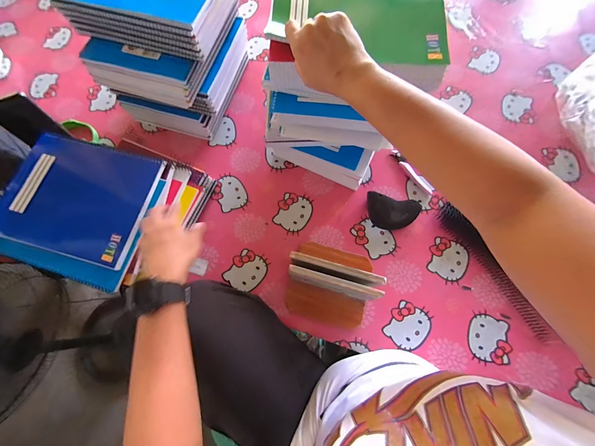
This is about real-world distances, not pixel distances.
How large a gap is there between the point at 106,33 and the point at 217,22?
7.50 inches

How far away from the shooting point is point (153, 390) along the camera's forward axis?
27.2 centimetres

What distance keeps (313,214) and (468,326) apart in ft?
1.154

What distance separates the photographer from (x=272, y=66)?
37.9cm

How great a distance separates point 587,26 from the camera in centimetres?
62.9

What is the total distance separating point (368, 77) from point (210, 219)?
0.400 metres

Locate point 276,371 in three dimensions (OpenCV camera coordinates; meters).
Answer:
(-0.031, 0.226, 0.397)

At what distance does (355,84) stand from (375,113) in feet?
0.133

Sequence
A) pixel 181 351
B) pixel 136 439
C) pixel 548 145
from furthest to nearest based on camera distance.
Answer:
1. pixel 548 145
2. pixel 181 351
3. pixel 136 439

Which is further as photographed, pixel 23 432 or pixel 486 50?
pixel 23 432

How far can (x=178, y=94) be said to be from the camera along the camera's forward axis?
1.537ft

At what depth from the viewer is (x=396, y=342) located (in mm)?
475

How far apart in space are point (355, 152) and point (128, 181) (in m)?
0.475

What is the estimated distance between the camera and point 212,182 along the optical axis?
55.0 centimetres

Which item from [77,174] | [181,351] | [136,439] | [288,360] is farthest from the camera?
[77,174]

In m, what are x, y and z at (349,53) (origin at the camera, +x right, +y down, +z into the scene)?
(0.058, -0.191, 0.294)

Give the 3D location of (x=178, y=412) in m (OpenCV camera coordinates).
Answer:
(-0.125, 0.199, 0.274)

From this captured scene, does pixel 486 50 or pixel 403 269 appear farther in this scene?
pixel 486 50

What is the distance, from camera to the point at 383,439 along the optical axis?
0.735 ft

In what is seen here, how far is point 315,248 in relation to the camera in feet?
1.706

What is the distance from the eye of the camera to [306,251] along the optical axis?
51.7cm

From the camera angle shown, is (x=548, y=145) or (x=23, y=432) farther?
(x=23, y=432)

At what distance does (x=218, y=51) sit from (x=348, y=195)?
0.379m
